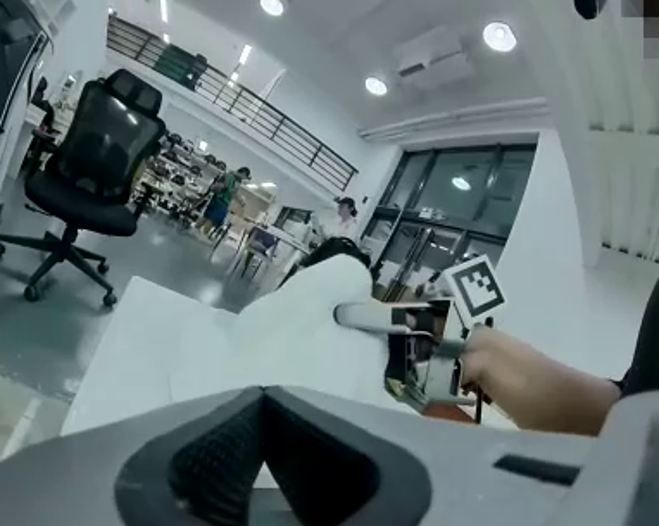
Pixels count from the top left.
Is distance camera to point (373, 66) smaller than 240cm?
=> no
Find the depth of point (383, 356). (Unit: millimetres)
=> approximately 313mm
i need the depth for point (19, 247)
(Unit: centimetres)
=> approximately 74.5cm
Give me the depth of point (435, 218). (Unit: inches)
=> approximately 205.7in
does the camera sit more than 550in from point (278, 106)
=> no
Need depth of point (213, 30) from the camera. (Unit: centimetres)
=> approximately 431.8cm
